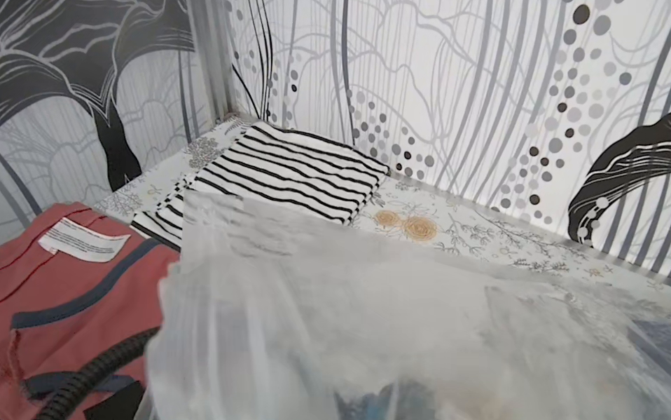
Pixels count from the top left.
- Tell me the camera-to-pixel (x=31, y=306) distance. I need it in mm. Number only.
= 425
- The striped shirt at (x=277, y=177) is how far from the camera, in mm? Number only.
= 591
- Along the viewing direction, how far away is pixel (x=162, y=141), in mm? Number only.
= 699
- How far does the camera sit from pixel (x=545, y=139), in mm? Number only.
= 521
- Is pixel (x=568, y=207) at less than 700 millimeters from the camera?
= yes
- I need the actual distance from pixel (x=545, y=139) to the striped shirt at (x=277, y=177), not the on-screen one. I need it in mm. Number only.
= 315
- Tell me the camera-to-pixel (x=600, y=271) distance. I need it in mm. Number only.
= 496
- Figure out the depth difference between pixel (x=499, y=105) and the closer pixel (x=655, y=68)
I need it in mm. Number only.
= 98
